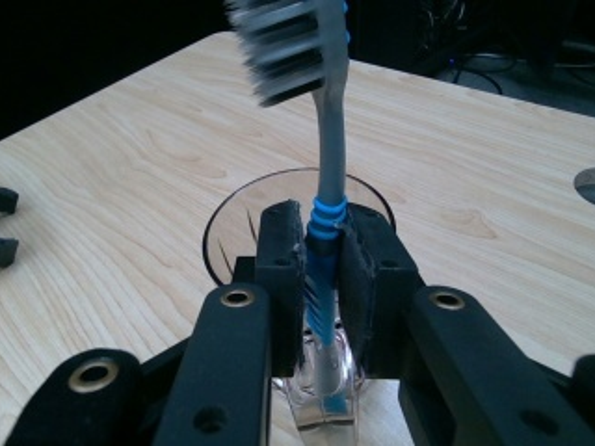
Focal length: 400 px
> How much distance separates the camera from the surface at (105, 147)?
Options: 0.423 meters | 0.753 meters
0.423 meters
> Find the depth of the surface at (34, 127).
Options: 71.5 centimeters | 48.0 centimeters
48.0 centimeters
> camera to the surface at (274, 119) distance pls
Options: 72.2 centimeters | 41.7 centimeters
41.7 centimeters
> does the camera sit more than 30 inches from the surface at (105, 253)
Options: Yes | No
No
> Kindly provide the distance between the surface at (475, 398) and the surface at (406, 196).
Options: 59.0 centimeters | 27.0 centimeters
27.0 centimeters
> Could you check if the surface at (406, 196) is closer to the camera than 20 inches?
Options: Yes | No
Yes
